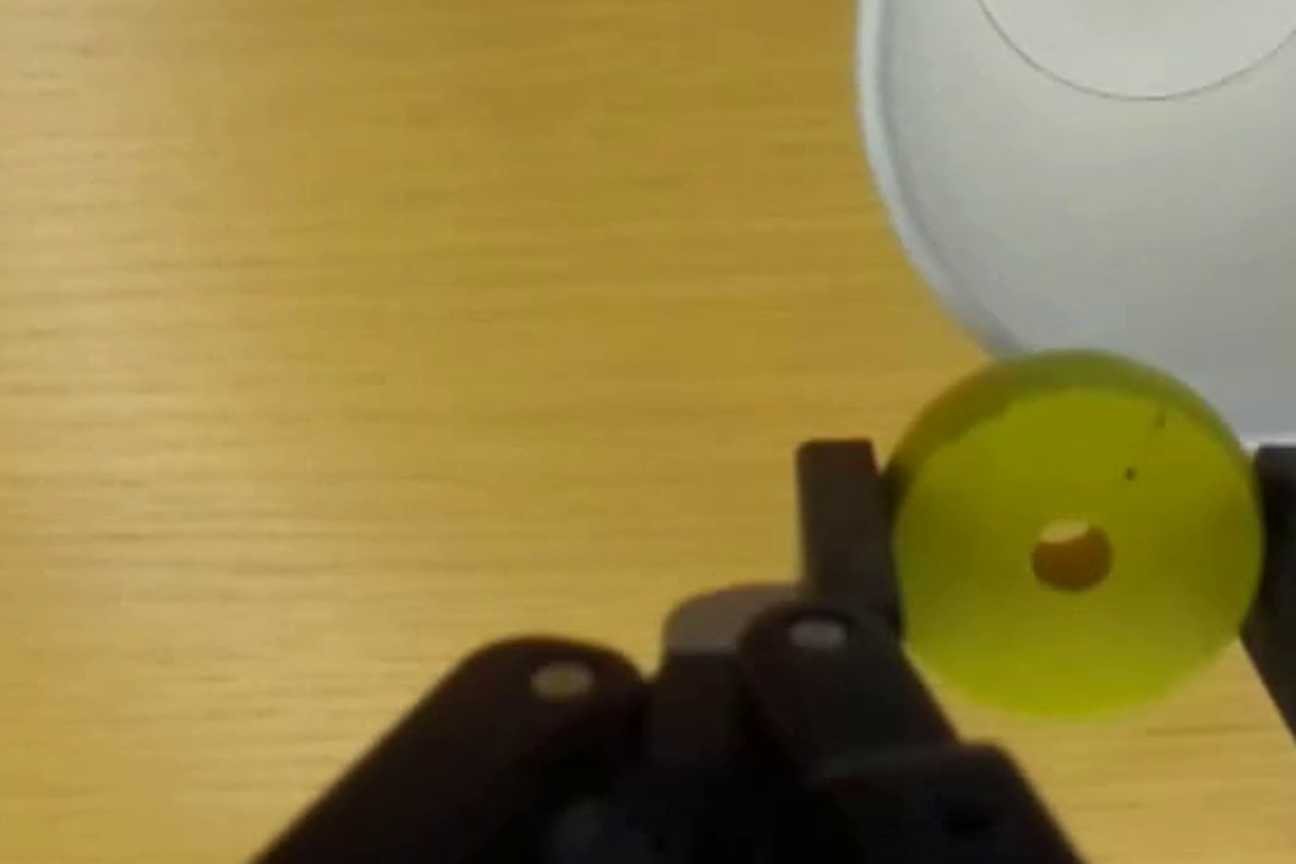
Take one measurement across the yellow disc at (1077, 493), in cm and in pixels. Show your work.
Actual size ≈ 3.5 cm
Edge pixels: (1077, 353), (1077, 715)
Size in the image = 715 - 353 = 362 px
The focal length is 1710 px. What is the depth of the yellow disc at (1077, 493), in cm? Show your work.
Distance from the camera = focal length · actual size / size in the image = 1710 · 3.5 / 362 = 16.5 cm
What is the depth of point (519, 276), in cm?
30.3
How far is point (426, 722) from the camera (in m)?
0.114
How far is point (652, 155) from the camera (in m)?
0.292
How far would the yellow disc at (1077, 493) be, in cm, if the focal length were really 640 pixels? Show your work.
Distance from the camera = focal length · actual size / size in the image = 640 · 3.5 / 362 = 6.2 cm
